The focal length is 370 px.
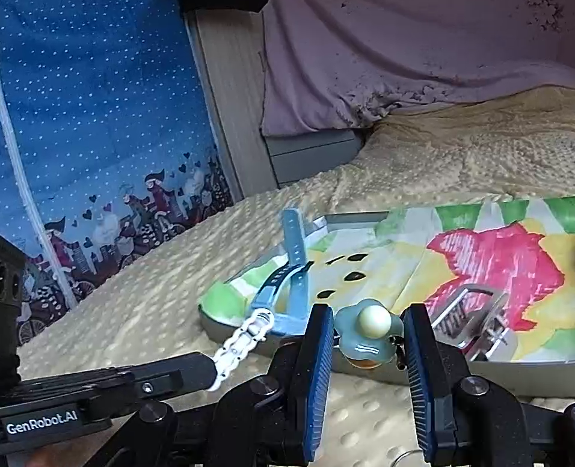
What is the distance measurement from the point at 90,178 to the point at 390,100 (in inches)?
40.93

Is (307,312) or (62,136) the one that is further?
(62,136)

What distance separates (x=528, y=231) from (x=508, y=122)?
0.730m

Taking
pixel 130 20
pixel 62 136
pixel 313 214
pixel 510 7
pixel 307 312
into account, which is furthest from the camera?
pixel 510 7

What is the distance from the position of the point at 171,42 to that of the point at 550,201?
1.241m

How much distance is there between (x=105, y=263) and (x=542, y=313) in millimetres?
994

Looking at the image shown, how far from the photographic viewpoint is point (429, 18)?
4.224ft

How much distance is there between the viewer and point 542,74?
34.99 inches

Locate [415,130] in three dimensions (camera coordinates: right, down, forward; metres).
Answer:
(0.408, -0.337, 1.120)

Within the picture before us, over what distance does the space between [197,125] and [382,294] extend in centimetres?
106.4

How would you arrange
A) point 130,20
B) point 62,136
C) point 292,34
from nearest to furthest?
point 62,136 < point 130,20 < point 292,34

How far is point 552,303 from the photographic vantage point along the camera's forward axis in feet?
0.758

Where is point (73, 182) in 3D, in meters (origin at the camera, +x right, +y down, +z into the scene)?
(-0.588, -0.128, 0.875)

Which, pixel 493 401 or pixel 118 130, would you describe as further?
pixel 118 130

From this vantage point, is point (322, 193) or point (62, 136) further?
point (62, 136)

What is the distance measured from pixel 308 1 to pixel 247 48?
374mm

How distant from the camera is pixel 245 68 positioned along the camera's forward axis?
4.896 feet

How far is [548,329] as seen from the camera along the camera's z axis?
20.8 cm

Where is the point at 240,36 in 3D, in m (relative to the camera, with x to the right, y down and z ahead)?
(-0.243, -0.856, 1.463)

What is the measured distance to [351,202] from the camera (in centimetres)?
56.7

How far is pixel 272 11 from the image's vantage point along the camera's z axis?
1.532m

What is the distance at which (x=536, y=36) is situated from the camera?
3.498 ft

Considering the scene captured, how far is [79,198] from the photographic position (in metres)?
0.889
